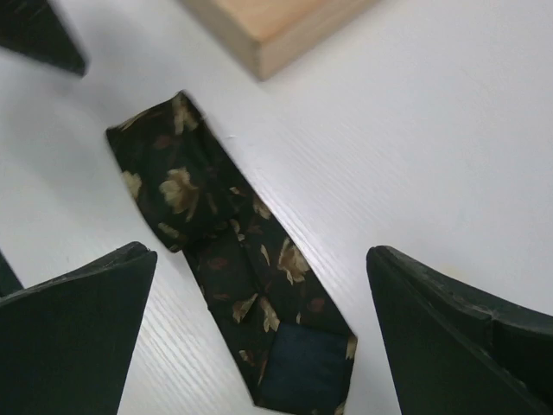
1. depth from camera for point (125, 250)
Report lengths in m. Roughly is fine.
0.13 meters
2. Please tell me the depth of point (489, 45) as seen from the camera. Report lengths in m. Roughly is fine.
0.32 meters
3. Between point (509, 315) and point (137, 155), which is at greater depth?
point (137, 155)
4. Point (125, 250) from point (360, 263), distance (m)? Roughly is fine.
0.18 meters
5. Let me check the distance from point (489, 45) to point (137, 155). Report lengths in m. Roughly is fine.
0.30 meters
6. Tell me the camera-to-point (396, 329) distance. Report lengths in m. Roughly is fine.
0.12 meters
